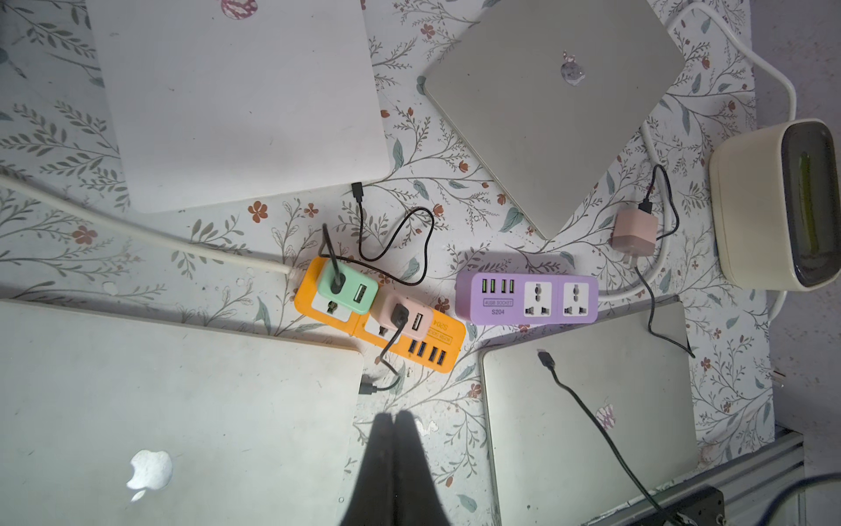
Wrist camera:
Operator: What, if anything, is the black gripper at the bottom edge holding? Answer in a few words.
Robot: Nothing
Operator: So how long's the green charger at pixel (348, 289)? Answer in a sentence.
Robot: At full length, the green charger at pixel (348, 289) measures close to 41 mm.
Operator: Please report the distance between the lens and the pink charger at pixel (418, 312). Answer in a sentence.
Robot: The pink charger at pixel (418, 312) lies at roughly 218 mm from the camera.
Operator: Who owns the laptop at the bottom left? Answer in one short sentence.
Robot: I can't tell from the photo who owns it.
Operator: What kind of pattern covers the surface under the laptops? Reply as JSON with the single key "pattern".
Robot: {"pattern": "floral with leaves and branches"}
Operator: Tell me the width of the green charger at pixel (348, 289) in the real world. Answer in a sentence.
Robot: The real width of the green charger at pixel (348, 289) is roughly 25 mm.
